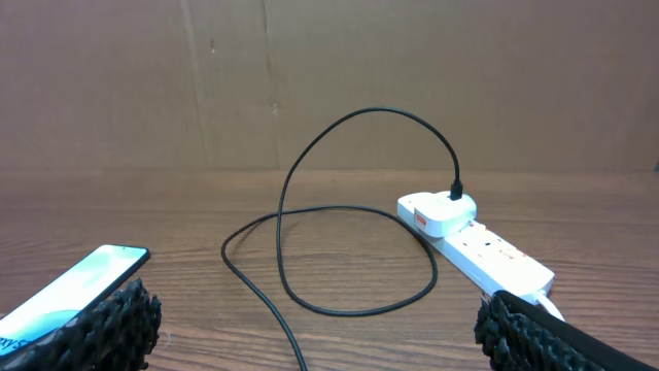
With 10 centimeters more along my pointing direction, would I still be short of the white power strip?
1. Yes
2. No
1
how far is the phone off the gripper centerline, left or right?
1. 26.4 centimeters to the right
2. 26.4 centimeters to the left
2
Should the hand be moved left or right to match up with the white power strip?
1. right
2. left
1
Distance from the jaw tips to the phone along the approach axis?
1. 22.4 centimeters
2. 65.7 centimeters
3. 38.4 centimeters
1
